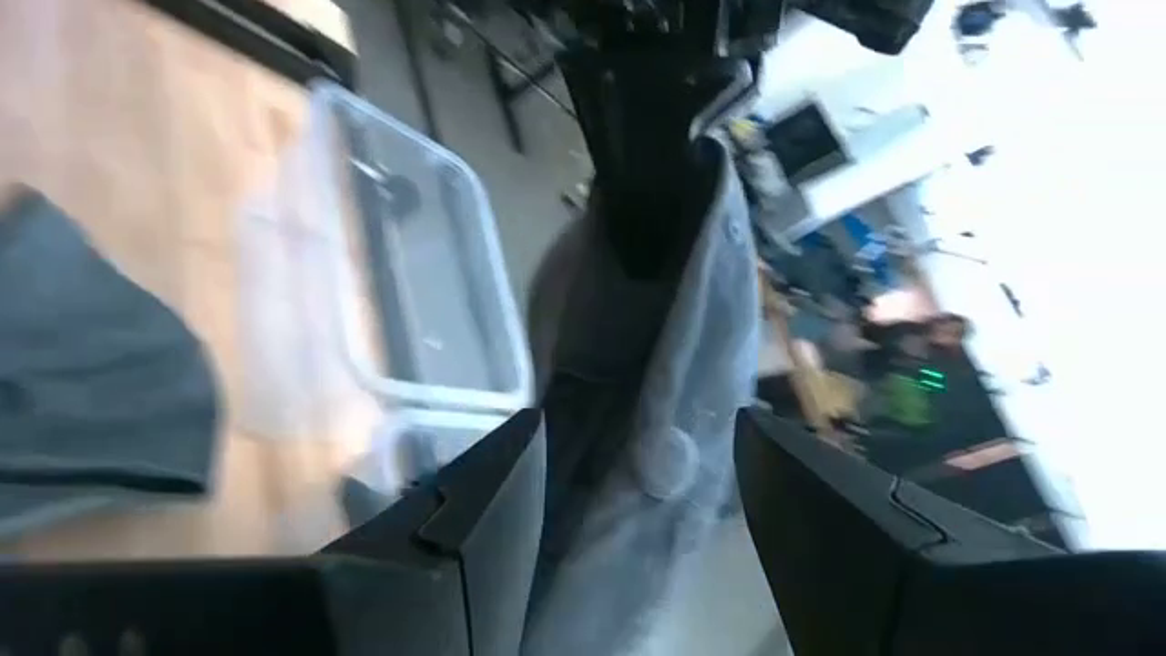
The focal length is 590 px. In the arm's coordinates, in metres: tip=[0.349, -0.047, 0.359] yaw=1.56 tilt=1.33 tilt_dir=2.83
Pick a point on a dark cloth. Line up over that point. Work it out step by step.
Dark cloth: at (106, 383)
Spot straight below the gripper: below the picture
Error right in the picture ≈ -0.057 m
Error up in the picture ≈ 0.168 m
Picture right, in the arm's axes = (cos(yaw), sin(yaw)) = (cos(1.56), sin(1.56)) = (0.011, 1.000)
Picture up, in the arm's axes = (-sin(yaw), cos(yaw)) = (-1.000, 0.011)
Move = error right * picture right + error up * picture up = -0.057 * (0.011, 1.000) + 0.168 * (-1.000, 0.011) = (-0.169, -0.055) m
Target = tip + move = (0.349, -0.047) + (-0.169, -0.055) = (0.180, -0.102) m
Distance to move = sqrt((-0.169)^2 + (-0.055)^2) = 0.178 m
Lined up before moving (within 0.02 m)? 0.178 >= 0.02, so no
